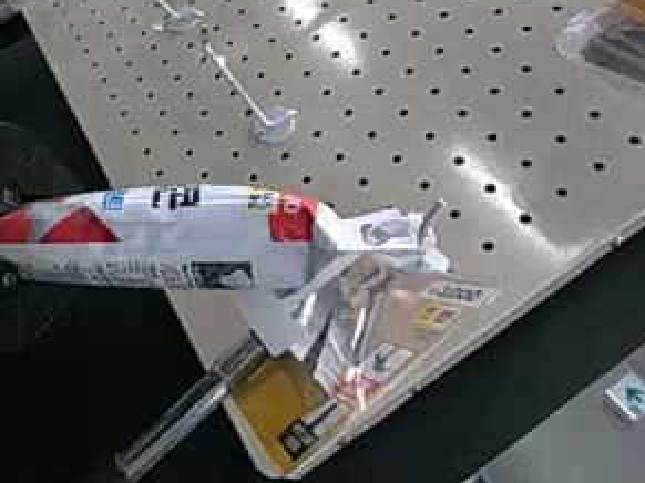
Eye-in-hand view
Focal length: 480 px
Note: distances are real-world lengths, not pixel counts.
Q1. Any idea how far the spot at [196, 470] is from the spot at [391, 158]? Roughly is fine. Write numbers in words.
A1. Twenty-four centimetres

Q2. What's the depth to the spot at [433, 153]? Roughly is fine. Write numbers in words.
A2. Thirty-four centimetres

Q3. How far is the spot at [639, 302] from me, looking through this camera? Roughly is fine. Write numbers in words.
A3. Twenty-nine centimetres

